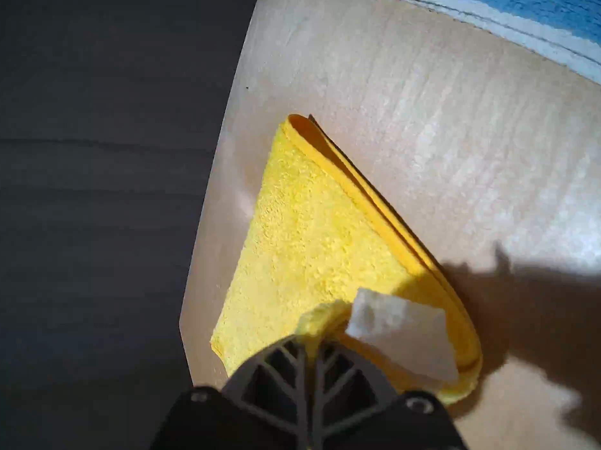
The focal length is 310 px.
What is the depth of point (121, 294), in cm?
131.8
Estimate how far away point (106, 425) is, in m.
1.721
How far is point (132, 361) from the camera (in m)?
1.781
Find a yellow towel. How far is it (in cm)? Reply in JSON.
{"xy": [324, 237], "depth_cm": 20.5}
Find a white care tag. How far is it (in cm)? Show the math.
Location: (404, 329)
Opposite edges: (398, 364), (416, 303)
Size in the image = √((416 − 398)² + (364 − 303)²) = 64 px
Physical size ≈ 2.4 cm
Depth = focal length × physical size / size in the image = 310 × 2.4 / 64 = 11.6 cm
